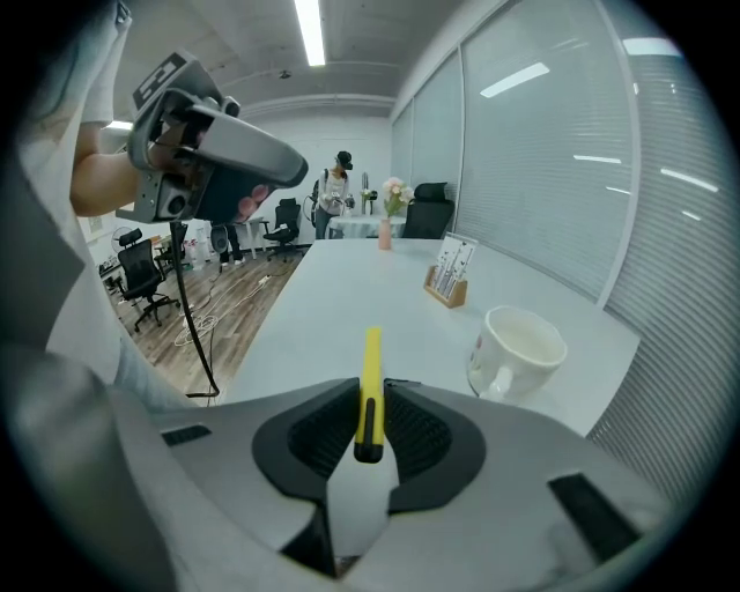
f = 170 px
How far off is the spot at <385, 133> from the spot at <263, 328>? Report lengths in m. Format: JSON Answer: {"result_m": 3.97}
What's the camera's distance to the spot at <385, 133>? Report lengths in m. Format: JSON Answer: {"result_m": 2.67}
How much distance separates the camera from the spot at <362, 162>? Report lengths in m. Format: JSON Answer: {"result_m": 2.91}
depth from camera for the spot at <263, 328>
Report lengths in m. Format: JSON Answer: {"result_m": 0.29}
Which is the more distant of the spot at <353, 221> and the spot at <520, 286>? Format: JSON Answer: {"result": "spot at <353, 221>"}
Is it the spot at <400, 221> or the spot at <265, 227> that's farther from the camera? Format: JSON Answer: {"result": "spot at <265, 227>"}
